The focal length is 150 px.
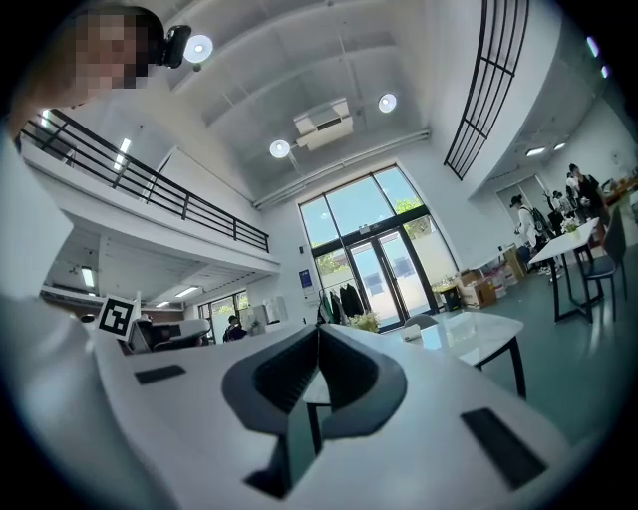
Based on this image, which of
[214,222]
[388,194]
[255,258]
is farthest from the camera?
[388,194]

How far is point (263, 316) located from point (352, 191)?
4.668 meters

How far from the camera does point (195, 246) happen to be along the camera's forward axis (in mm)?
2277

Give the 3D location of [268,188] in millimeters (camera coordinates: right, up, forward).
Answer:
(-1809, 2379, 5221)

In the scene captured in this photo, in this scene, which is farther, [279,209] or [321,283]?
[279,209]

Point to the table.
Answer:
(482, 334)

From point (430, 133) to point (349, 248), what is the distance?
4.812 m

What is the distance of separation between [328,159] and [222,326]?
23.708 feet

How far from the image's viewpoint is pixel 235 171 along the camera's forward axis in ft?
13.828

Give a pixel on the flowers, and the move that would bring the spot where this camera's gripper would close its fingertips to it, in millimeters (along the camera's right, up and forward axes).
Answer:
(366, 322), offset (324, -398, 797)

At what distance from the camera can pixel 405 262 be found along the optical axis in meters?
3.755

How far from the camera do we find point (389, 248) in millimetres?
3965

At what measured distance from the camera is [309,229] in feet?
15.842

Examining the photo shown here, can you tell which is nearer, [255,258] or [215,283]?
[255,258]

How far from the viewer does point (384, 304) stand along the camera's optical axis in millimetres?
3676

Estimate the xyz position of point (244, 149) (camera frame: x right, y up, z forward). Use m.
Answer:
(-2.305, 3.269, 3.984)

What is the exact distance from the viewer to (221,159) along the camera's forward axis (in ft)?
12.161

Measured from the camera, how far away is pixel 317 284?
3.991m

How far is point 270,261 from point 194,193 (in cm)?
258.8
